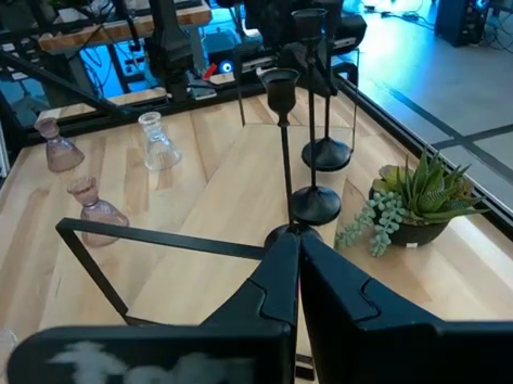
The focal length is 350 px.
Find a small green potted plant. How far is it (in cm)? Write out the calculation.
Pixel: (420, 196)
Edge pixels: (348, 225), (470, 182)
Size in pixels = √((470 − 348)² + (225 − 182)²) = 129 px
Physical size ≈ 14.9 cm
Depth = focal length × physical size / size in pixels = 350 × 14.9 / 129 = 40.4 cm
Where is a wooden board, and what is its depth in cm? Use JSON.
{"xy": [23, 291], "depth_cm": 46.0}
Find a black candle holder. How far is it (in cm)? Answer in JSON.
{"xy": [317, 204], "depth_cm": 44.3}
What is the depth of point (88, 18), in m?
1.574
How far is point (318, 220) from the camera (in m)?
0.431
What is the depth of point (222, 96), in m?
0.835
